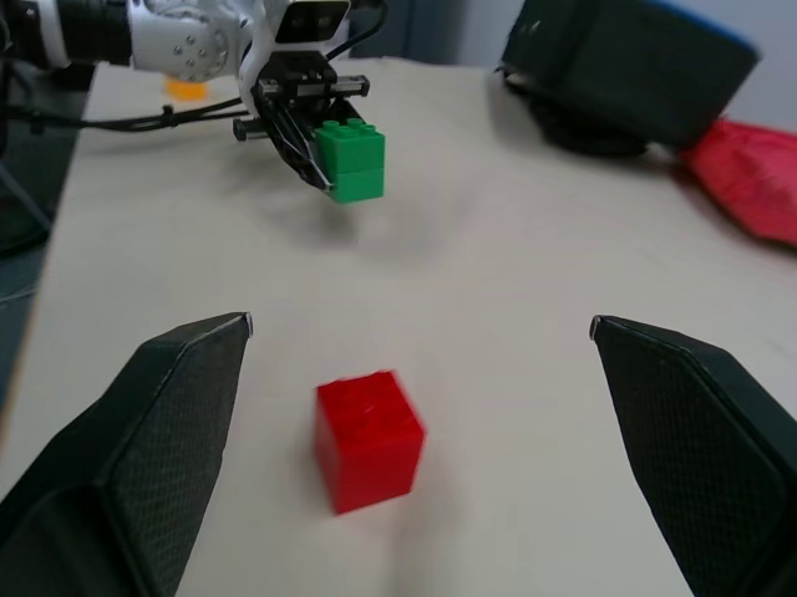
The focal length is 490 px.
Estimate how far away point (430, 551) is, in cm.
17.0
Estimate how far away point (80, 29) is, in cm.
32.0
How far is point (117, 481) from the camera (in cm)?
5.4
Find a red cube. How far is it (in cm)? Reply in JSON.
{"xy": [369, 434], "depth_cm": 16.3}
